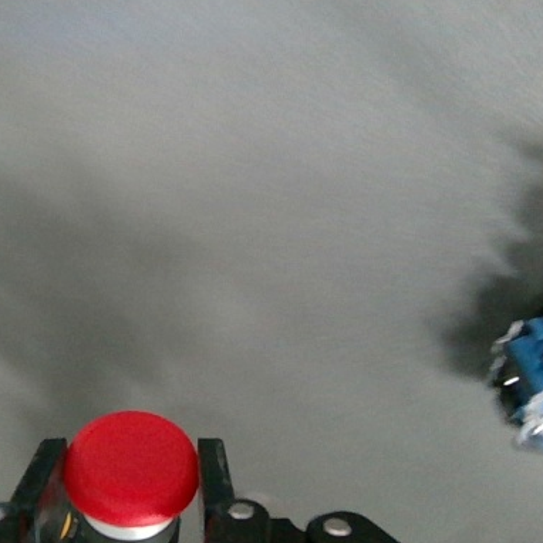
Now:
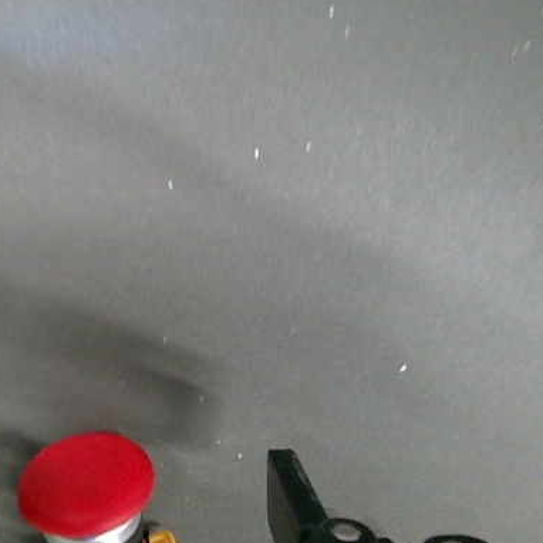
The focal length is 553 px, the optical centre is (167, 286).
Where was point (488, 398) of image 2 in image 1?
out of view
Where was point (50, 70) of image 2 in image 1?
out of view
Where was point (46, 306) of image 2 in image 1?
out of view
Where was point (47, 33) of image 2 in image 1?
out of view
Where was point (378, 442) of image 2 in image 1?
out of view
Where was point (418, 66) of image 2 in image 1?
out of view
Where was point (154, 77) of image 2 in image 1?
out of view
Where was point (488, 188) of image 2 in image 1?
out of view
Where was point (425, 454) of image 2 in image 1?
out of view
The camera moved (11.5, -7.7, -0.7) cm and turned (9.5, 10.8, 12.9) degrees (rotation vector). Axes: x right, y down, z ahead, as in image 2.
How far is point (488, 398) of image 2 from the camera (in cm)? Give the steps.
Same point in image 1: out of view, so can't triangulate
Estimated depth ≈ 18.5 cm
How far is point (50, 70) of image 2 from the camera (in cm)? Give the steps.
Same point in image 1: out of view, so can't triangulate
Estimated depth ≈ 14.2 cm
